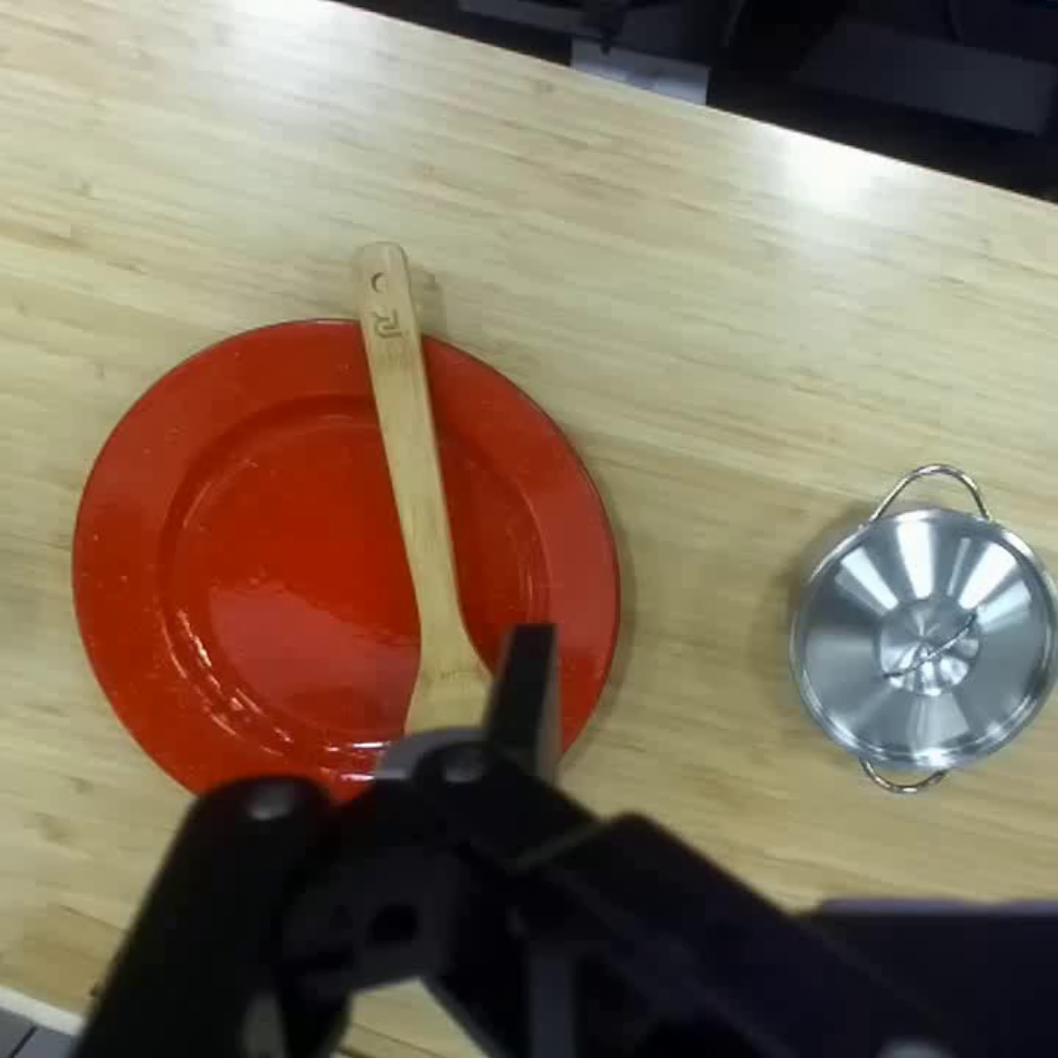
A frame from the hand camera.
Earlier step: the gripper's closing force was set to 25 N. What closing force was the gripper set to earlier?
The gripper's closing force was set to 25 N.
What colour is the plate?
Red
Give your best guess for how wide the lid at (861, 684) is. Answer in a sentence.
That'd be about 12.2 cm.
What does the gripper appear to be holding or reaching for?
The wooden spatula
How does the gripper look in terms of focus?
Dark and blurry
